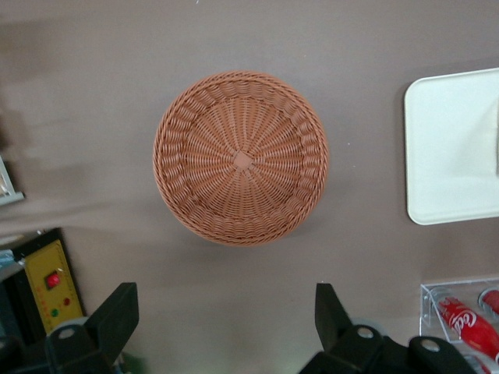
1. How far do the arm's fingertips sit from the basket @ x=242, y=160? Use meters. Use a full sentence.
Right now, the basket @ x=242, y=160 is 0.398 meters from the gripper tips.
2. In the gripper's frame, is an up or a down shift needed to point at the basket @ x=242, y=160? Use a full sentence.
In the end effector's frame, pointing straight at the basket @ x=242, y=160 requires the gripper to move up.
